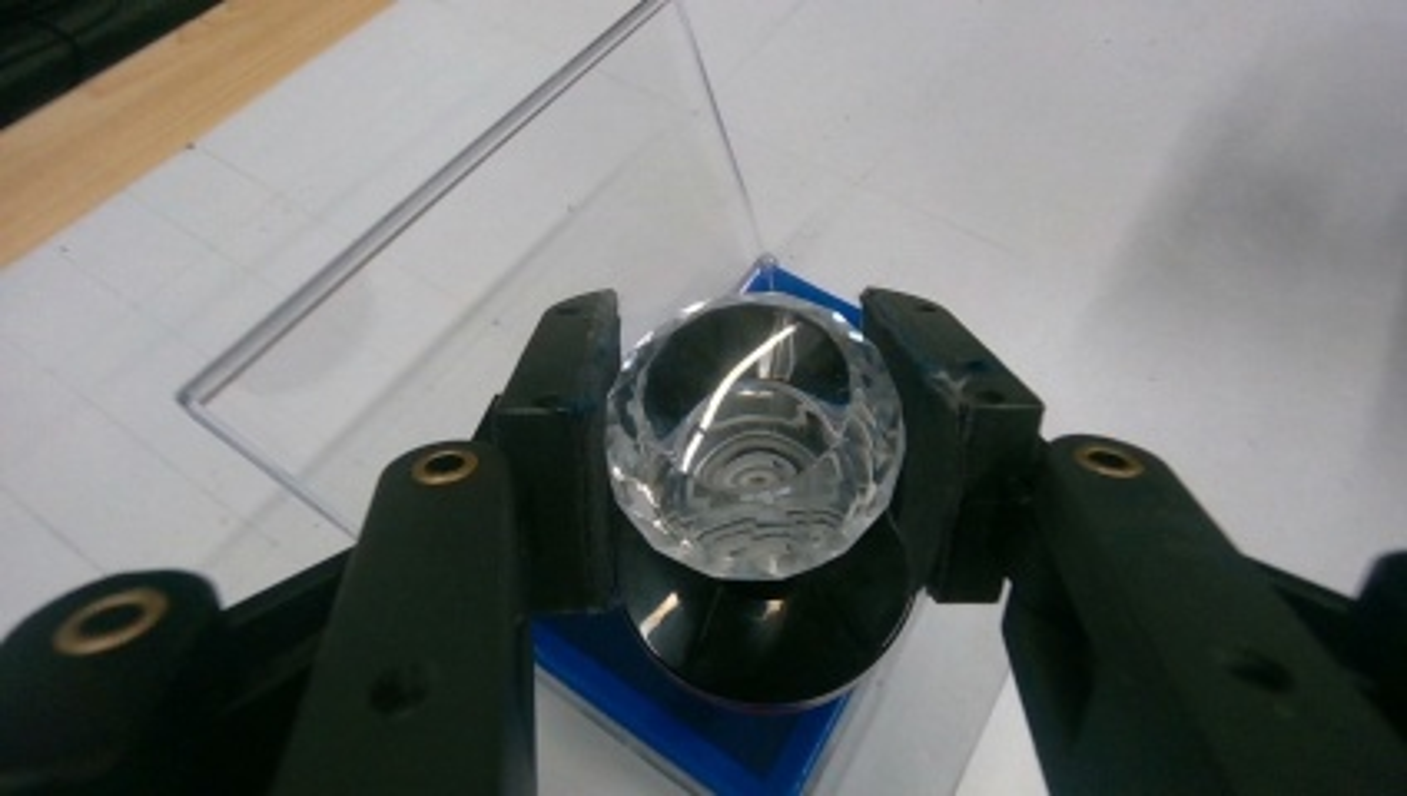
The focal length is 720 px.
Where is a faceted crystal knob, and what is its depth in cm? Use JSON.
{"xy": [754, 422], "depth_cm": 9.5}
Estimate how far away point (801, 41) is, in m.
0.31
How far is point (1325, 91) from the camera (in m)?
0.29
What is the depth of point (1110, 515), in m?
0.07
